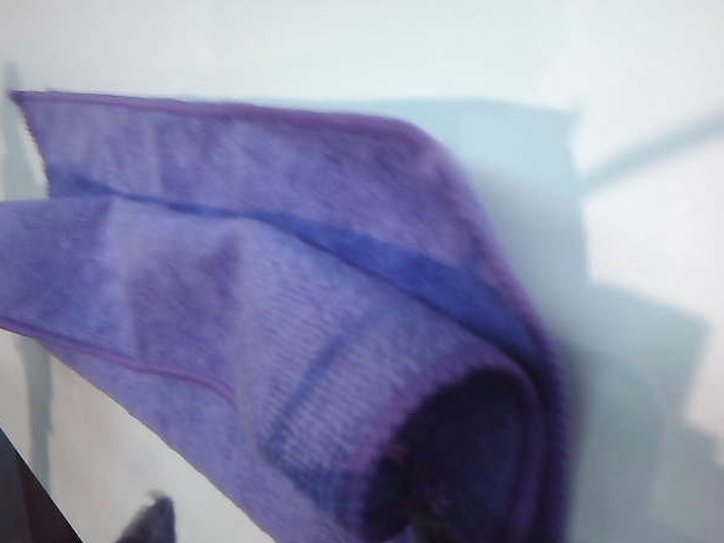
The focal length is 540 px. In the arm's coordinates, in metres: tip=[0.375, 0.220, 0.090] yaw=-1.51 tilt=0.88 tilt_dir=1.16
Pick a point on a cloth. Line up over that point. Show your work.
Cloth: at (282, 282)
Spot straight below the gripper: (425, 438)
Error right in the picture ≈ -0.038 m
Error up in the picture ≈ 0.029 m
Picture right, in the arm's axes = (cos(yaw), sin(yaw)) = (cos(-1.51), sin(-1.51)) = (0.061, -0.998)
Picture up, in the arm's axes = (-sin(yaw), cos(yaw)) = (0.998, 0.061)
Move = error right × picture right + error up × picture up = -0.038 × (0.061, -0.998) + 0.029 × (0.998, 0.061) = (0.027, 0.040) m
New position = tip + move = (0.375, 0.220) + (0.027, 0.040) = (0.402, 0.260) m
Length of the move = √(0.027² + 0.040²) = 0.048 m
Lined up already (within 0.02 m)? 0.048 ≥ 0.02, so no
